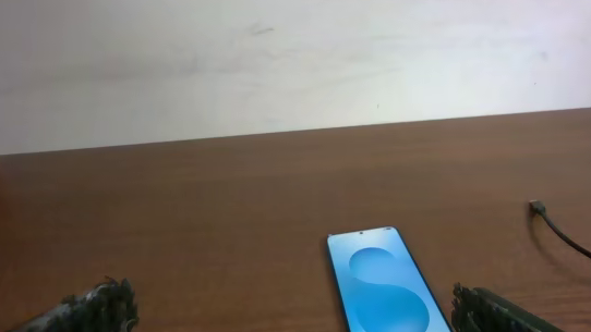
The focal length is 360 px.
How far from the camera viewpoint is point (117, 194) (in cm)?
49.5

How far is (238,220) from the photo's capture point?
1.361 feet

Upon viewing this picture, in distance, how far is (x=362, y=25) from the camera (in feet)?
1.784

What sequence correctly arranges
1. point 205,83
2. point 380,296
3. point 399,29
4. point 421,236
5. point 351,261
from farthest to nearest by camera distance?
point 205,83 > point 399,29 > point 421,236 > point 351,261 > point 380,296

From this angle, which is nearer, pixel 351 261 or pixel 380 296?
pixel 380 296

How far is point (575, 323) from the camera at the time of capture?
259mm

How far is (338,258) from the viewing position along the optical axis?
1.095 ft

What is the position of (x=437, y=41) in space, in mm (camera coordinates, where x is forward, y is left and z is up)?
(555, -223, 195)

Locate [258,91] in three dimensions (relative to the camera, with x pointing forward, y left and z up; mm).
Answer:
(592, 60, 122)

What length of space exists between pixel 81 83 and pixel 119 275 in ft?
1.256

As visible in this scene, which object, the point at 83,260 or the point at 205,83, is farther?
the point at 205,83

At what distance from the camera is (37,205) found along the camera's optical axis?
48.7 centimetres

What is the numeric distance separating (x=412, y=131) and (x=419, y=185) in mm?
171

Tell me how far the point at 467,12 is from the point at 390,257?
1.366 ft

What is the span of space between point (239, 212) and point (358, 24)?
0.337 metres

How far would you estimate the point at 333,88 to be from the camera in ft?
1.937

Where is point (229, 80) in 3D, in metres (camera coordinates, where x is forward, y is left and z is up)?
(0.583, 0.107, 0.140)

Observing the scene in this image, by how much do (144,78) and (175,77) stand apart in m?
0.050

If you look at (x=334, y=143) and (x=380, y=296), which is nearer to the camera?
(x=380, y=296)

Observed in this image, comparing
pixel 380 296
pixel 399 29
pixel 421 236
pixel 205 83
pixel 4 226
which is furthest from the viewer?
pixel 205 83

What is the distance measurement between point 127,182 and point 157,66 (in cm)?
19.2

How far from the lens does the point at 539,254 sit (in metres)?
0.324

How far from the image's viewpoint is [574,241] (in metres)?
0.334
